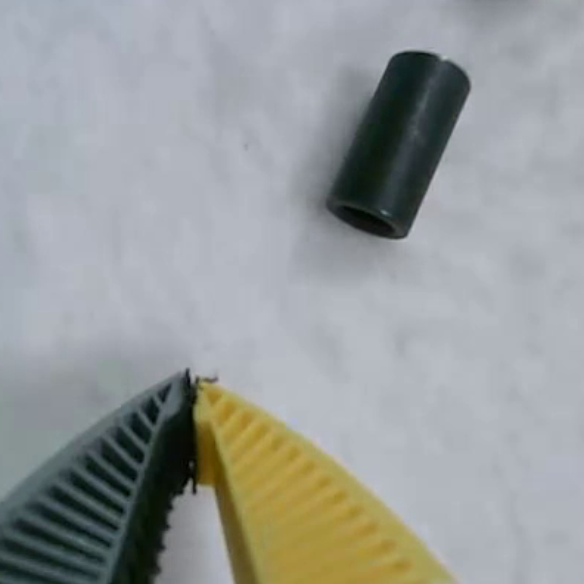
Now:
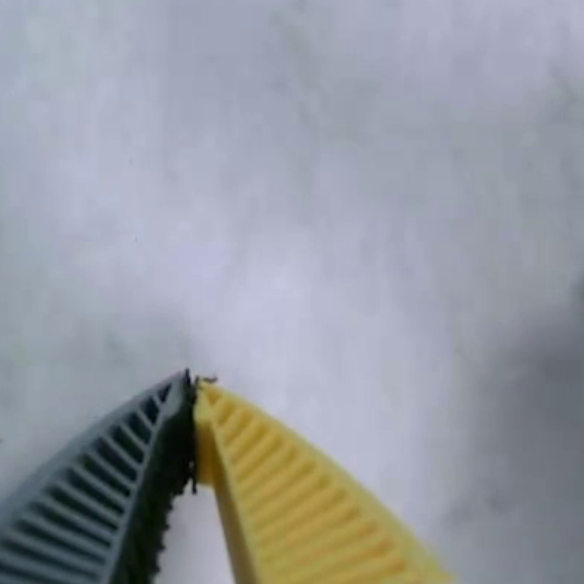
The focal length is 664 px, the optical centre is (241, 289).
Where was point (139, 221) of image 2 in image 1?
out of view
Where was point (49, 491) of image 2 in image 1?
on the gripper
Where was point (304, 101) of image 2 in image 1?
[3, 178]
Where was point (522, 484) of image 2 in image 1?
hidden
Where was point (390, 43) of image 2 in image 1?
[63, 99]
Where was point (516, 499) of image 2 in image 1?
hidden
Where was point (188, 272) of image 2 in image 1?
out of view
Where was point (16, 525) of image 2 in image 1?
on the gripper
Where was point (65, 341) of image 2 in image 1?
out of view
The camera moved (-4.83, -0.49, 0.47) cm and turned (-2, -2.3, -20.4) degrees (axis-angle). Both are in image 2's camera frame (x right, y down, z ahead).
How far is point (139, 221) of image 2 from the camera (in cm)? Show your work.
In image 1: out of view, so can't triangulate
Depth by eye ~ 14.5 cm
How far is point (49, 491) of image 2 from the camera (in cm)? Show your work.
In image 1: it moves with the camera, so can't triangulate
Depth by eye ~ 9.5 cm
